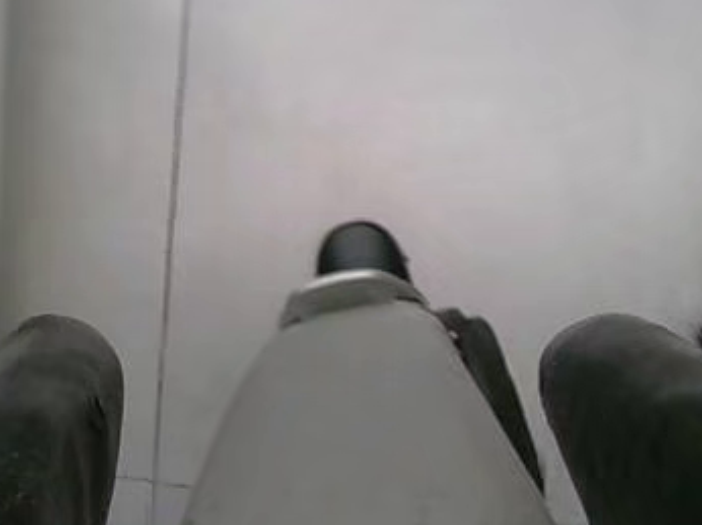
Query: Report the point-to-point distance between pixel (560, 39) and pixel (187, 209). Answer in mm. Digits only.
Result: 299
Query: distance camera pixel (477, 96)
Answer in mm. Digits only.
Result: 614
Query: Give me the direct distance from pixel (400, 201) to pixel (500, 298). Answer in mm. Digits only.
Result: 104
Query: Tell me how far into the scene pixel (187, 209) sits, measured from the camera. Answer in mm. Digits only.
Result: 637
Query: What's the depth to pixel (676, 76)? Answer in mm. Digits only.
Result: 607
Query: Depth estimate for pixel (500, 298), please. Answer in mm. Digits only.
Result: 629
